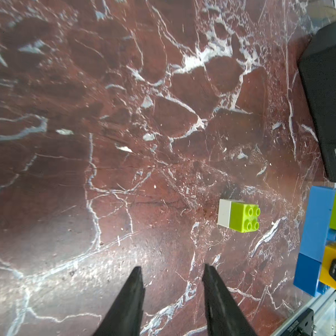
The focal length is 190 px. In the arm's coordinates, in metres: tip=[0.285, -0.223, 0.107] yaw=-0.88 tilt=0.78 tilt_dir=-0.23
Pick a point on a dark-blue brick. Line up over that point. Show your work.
Dark-blue brick: pixel (308, 275)
Going straight down, the gripper lands at: (108, 225)
Gap right in the image ≈ 0.155 m
Gap up in the image ≈ -0.051 m
Image right, in the arm's axes = (cos(yaw), sin(yaw)) = (cos(-0.88), sin(-0.88)) = (0.637, -0.771)
Image up, in the arm's axes = (-sin(yaw), cos(yaw)) = (0.771, 0.637)
Move = gap right × image right + gap up × image up = 0.155 × (0.637, -0.771) + (-0.051) × (0.771, 0.637) = (0.059, -0.152) m
New position = tip + move = (0.285, -0.223) + (0.059, -0.152) = (0.344, -0.375) m
Distance to move = √(0.059² + (-0.152)²) = 0.163 m
Lined up to begin with (within 0.02 m)? 0.163 ≥ 0.02, so no
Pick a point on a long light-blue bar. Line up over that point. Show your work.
Long light-blue bar: pixel (314, 229)
Going straight down, the gripper lands at: (108, 225)
Gap right in the image ≈ 0.159 m
Gap up in the image ≈ -0.008 m
Image right, in the arm's axes = (cos(yaw), sin(yaw)) = (cos(-0.88), sin(-0.88)) = (0.637, -0.771)
Image up, in the arm's axes = (-sin(yaw), cos(yaw)) = (0.771, 0.637)
Move = gap right × image right + gap up × image up = 0.159 × (0.637, -0.771) + (-0.008) × (0.771, 0.637) = (0.095, -0.128) m
New position = tip + move = (0.285, -0.223) + (0.095, -0.128) = (0.380, -0.351) m
Distance to move = √(0.095² + (-0.128)²) = 0.159 m
Lined up to begin with (within 0.02 m)? 0.159 ≥ 0.02, so no
